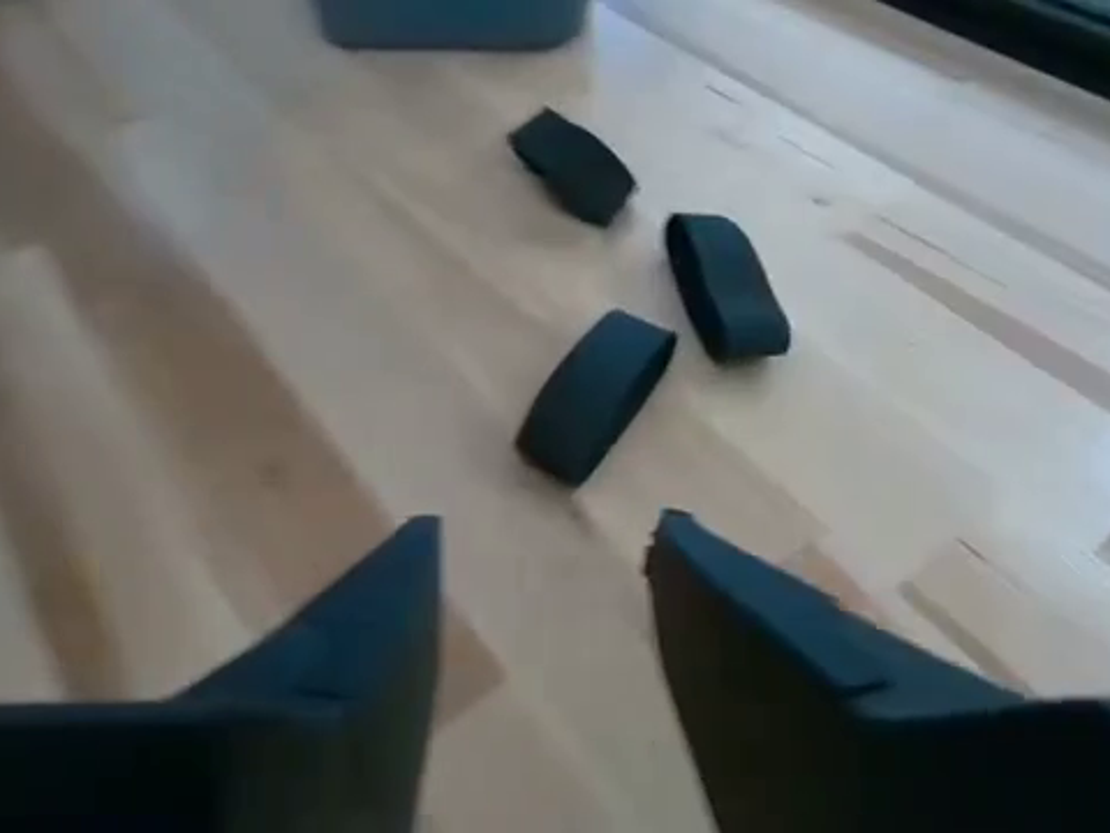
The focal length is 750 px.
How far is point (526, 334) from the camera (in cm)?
23.6
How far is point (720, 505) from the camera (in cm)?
19.8
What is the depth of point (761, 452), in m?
0.21
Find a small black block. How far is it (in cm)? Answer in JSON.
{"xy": [586, 174], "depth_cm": 25.4}
